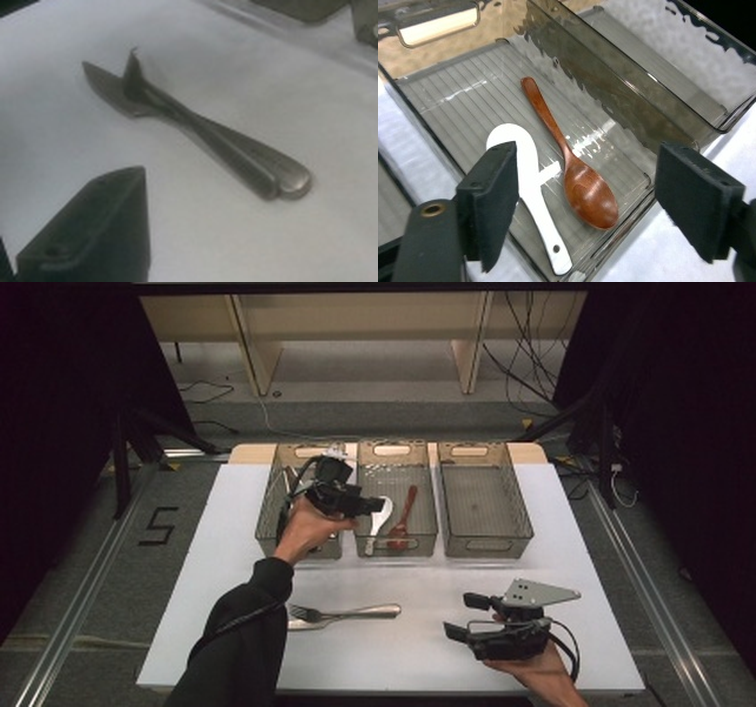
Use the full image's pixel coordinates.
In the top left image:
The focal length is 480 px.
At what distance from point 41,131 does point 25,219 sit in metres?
0.08

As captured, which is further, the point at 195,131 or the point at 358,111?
the point at 195,131

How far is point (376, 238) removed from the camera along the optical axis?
7.61 inches

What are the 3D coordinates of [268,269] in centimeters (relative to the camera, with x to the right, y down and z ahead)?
(3.4, 5.5, 20.1)

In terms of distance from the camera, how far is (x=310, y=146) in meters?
0.25

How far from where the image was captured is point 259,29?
0.36 m

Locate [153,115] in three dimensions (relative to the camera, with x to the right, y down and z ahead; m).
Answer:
(-0.021, -0.016, 0.316)

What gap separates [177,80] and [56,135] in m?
0.09

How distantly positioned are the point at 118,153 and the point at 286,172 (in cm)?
11.1

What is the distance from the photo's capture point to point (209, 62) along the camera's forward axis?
34.5 cm

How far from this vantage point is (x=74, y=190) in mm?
285

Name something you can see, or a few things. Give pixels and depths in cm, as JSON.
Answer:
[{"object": "fork", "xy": [209, 137], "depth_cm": 27.7}]

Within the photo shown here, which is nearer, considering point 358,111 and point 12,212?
point 358,111

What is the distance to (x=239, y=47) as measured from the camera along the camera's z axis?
1.139ft

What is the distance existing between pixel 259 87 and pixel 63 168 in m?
0.13

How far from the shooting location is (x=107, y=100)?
347 mm

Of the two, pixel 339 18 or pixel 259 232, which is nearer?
pixel 259 232

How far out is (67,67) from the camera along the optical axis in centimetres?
40.6
